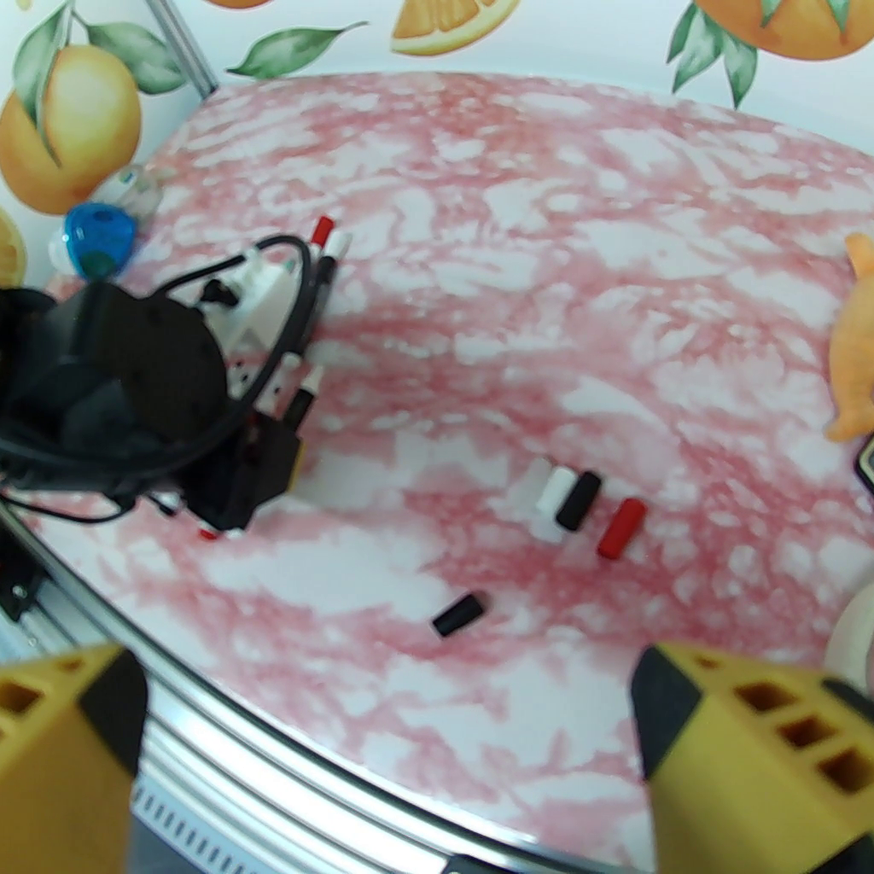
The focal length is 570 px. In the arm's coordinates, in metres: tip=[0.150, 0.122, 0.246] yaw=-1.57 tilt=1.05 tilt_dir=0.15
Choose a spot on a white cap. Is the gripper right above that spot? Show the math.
White cap: at (553, 500)
Where the gripper would land: (510, 711)
Error right in the picture: about 0.037 m
Error up in the picture: about 0.125 m
Picture right, in the arm's axes = (cos(yaw), sin(yaw)) = (cos(-1.57), sin(-1.57)) = (0.001, -1.000)
Picture up, in the arm's axes = (-sin(yaw), cos(yaw)) = (1.000, 0.001)
Move = error right * picture right + error up * picture up = 0.037 * (0.001, -1.000) + 0.125 * (1.000, 0.001) = (0.125, -0.037) m
Goal = tip + move = (0.150, 0.122) + (0.125, -0.037) = (0.275, 0.085) m
Distance to move = sqrt(0.125^2 + (-0.037)^2) = 0.130 m
Lined up (within 0.02 m)? 0.130 >= 0.02, so no
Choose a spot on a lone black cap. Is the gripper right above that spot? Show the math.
Lone black cap: at (462, 615)
Where the gripper would land: (510, 711)
Error right in the picture: about -0.024 m
Error up in the picture: about 0.061 m
Picture right, in the arm's axes = (cos(yaw), sin(yaw)) = (cos(-1.57), sin(-1.57)) = (0.001, -1.000)
Picture up, in the arm's axes = (-sin(yaw), cos(yaw)) = (1.000, 0.001)
Move = error right * picture right + error up * picture up = -0.024 * (0.001, -1.000) + 0.061 * (1.000, 0.001) = (0.061, 0.024) m
Goal = tip + move = (0.150, 0.122) + (0.061, 0.024) = (0.211, 0.146) m
Distance to move = sqrt(0.061^2 + 0.024^2) = 0.066 m
Lined up (within 0.02 m)? 0.066 >= 0.02, so no
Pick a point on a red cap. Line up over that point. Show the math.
Red cap: at (620, 527)
Where the gripper would land: (510, 711)
Error right in the picture: about 0.076 m
Error up in the picture: about 0.100 m
Picture right, in the arm's axes = (cos(yaw), sin(yaw)) = (cos(-1.57), sin(-1.57)) = (0.001, -1.000)
Picture up, in the arm's axes = (-sin(yaw), cos(yaw)) = (1.000, 0.001)
Move = error right * picture right + error up * picture up = 0.076 * (0.001, -1.000) + 0.100 * (1.000, 0.001) = (0.100, -0.076) m
Goal = tip + move = (0.150, 0.122) + (0.100, -0.076) = (0.250, 0.046) m
Distance to move = sqrt(0.100^2 + (-0.076)^2) = 0.126 m
Lined up already (within 0.02 m)? 0.126 >= 0.02, so no
